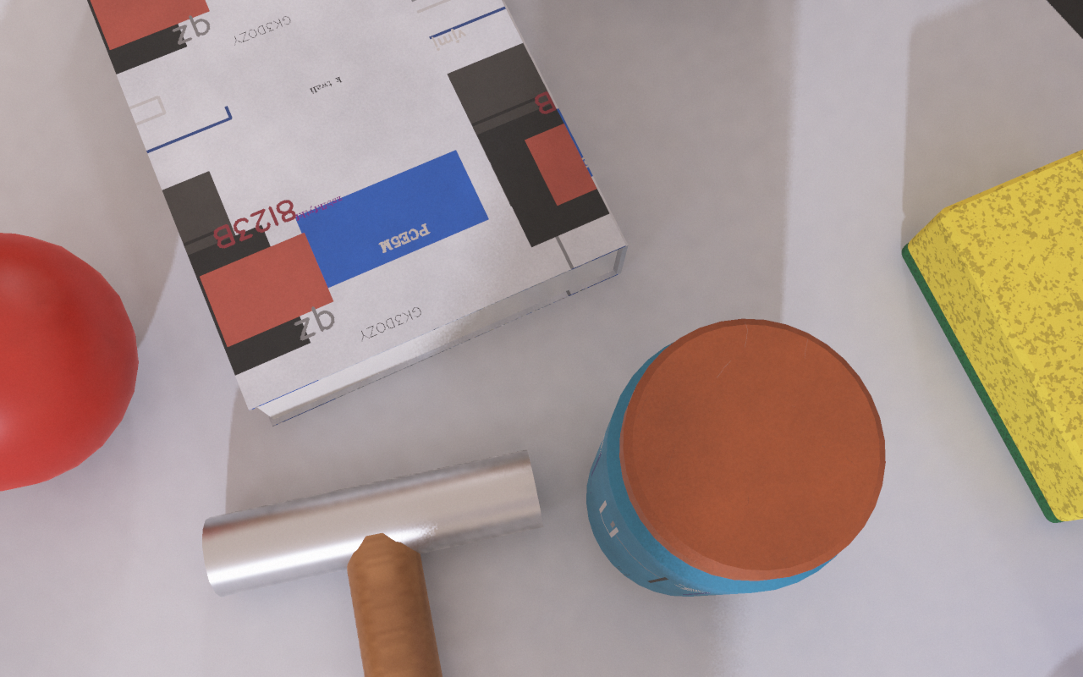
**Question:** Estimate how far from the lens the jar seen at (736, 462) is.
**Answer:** 23.7 centimetres

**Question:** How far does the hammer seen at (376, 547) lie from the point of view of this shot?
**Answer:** 33.6 centimetres

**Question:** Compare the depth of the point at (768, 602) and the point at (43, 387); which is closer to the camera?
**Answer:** the point at (43, 387)

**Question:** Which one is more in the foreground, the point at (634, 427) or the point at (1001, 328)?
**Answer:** the point at (634, 427)

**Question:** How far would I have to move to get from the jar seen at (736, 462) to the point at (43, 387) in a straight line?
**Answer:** 20.7 centimetres

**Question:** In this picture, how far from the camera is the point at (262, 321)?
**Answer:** 34.8 centimetres

